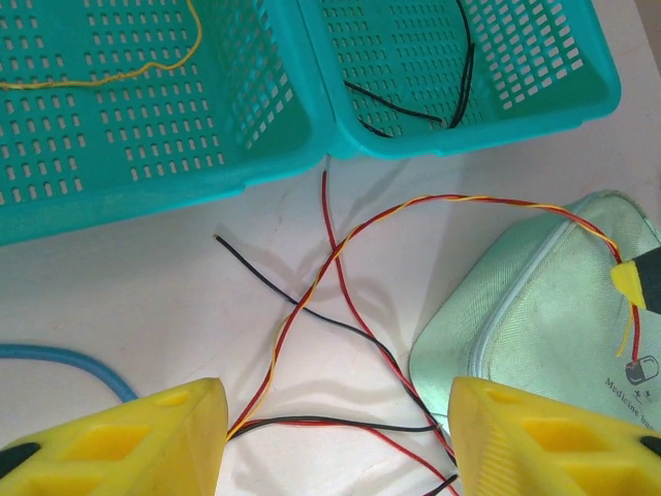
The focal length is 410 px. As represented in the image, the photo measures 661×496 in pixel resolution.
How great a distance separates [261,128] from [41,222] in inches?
5.91

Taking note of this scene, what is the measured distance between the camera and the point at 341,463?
30.5 centimetres

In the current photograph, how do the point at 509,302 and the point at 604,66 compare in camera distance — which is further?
the point at 604,66

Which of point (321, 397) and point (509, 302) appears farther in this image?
point (321, 397)

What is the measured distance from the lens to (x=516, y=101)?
0.394 metres

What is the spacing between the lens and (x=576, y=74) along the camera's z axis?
34.7cm

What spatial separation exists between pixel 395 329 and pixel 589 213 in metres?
0.177

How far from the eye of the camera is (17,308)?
254 millimetres

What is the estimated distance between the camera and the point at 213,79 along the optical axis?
12.45 inches

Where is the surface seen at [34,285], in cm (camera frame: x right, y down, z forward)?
(-19.2, 2.5, 26.0)

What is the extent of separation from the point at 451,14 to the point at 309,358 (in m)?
0.372

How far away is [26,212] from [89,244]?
106 millimetres

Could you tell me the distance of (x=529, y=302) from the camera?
28.1cm

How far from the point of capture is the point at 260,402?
29.2 centimetres

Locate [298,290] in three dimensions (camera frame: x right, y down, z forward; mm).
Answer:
(-25, 34, 318)

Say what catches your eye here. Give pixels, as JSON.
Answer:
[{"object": "thin yellow wire", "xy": [93, 83]}, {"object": "red strand", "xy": [341, 279]}, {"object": "black cable", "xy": [463, 86]}, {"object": "black strand", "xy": [335, 322]}]

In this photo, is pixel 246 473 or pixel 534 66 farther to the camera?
pixel 534 66

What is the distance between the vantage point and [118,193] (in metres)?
0.189
